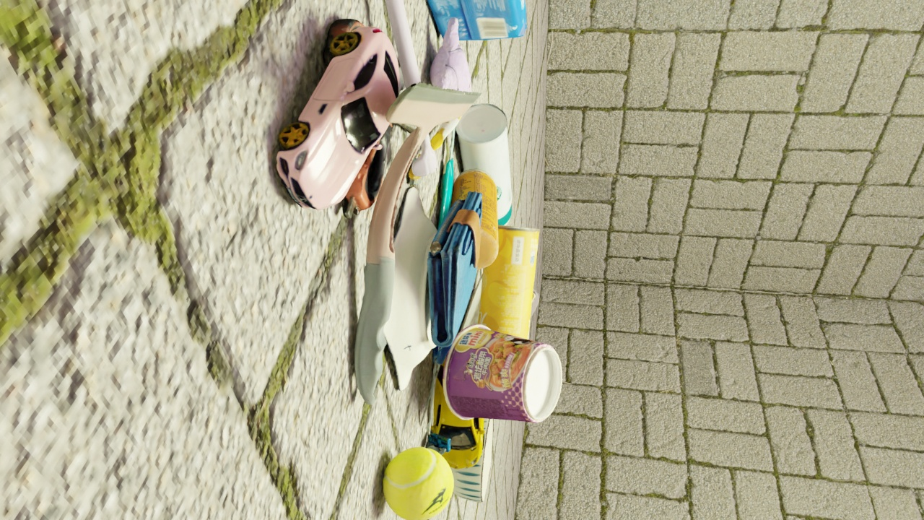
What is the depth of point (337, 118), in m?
0.370
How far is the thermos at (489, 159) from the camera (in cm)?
93.4
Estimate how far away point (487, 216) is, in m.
0.778
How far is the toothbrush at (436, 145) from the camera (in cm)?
70.4
